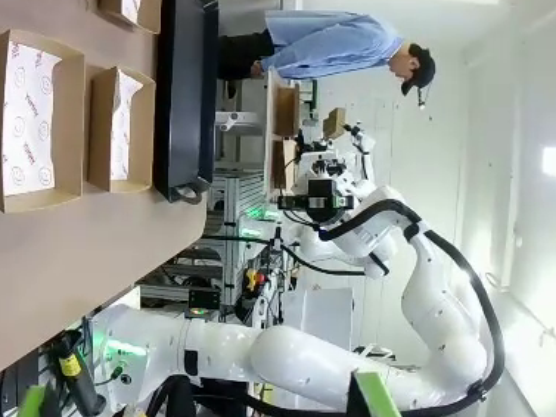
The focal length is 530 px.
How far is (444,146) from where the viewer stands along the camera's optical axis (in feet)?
15.976

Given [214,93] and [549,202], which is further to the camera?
[549,202]

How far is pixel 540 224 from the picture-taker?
338.9cm

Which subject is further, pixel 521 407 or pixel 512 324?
pixel 512 324

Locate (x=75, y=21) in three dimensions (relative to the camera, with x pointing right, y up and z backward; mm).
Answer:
(-207, 197, -505)

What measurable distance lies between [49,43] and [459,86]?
4.905 meters

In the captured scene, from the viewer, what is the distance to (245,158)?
9.617 ft

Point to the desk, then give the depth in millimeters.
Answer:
(67, 276), 531 millimeters

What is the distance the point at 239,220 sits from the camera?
263.6cm

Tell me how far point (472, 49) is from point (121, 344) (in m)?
4.680

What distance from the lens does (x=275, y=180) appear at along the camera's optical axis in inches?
103.51

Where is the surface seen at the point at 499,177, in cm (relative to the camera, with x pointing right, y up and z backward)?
(188.4, 26.0, -427.2)

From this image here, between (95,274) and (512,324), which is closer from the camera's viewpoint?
(95,274)

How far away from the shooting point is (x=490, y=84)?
4349mm

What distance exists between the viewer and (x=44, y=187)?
475 mm

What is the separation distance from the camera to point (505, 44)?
4.024 meters

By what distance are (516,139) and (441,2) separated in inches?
50.36

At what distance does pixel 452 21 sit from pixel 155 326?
4.205 metres

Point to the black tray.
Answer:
[186, 69]
